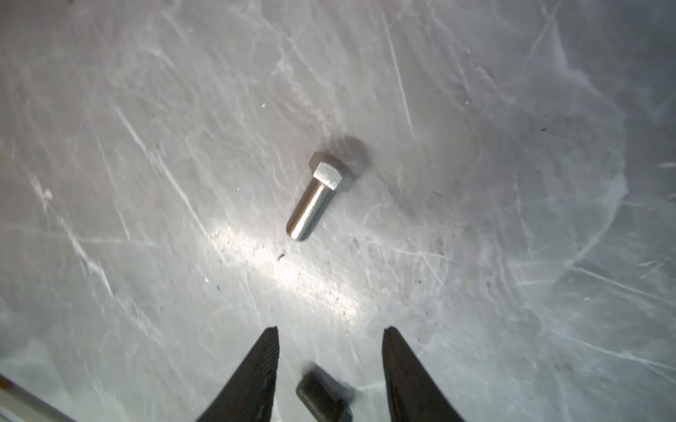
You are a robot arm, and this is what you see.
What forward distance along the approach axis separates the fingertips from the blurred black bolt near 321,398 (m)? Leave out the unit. 0.032
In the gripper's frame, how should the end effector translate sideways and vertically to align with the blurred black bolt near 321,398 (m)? 0.005 left, 0.106 down
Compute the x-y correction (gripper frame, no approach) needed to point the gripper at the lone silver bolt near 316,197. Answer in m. 0.006 left, 0.031 up
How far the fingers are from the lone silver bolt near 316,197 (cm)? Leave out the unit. 6.7
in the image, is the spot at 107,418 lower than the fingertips yes
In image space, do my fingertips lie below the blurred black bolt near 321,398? no
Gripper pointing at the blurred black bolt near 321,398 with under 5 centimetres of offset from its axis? no
